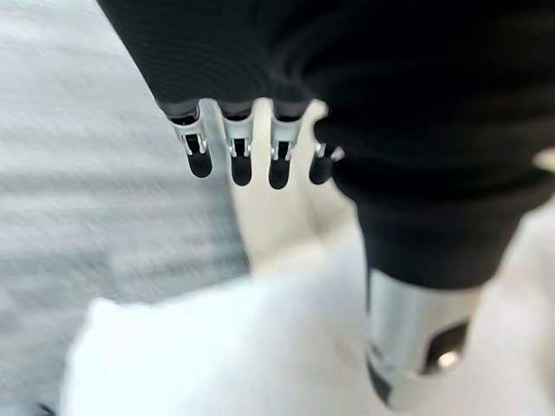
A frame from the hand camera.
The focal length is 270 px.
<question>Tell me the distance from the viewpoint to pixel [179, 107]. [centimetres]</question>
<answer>10.3 cm</answer>
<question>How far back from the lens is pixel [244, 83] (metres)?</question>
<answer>0.079 m</answer>
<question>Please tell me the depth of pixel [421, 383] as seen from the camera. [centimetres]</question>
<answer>7.9 cm</answer>
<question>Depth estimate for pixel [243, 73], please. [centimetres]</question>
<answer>7.4 cm</answer>
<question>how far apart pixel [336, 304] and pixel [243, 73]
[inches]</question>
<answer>4.3 in</answer>
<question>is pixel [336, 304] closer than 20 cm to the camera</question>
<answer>Yep</answer>
